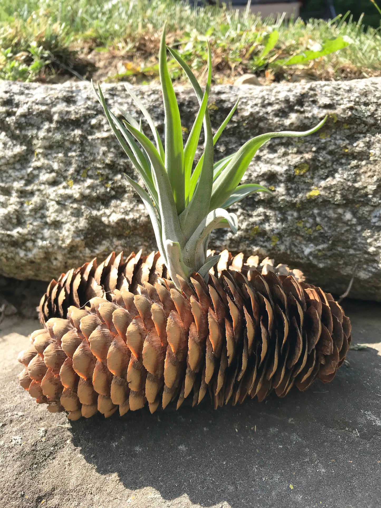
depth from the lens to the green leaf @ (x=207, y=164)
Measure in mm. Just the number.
197
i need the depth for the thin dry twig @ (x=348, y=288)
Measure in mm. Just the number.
274
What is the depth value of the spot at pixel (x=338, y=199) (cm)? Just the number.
26.8
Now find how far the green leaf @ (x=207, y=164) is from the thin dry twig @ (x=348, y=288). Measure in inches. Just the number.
4.8
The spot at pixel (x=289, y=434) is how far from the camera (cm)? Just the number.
20.3
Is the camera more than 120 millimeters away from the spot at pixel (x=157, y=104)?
yes
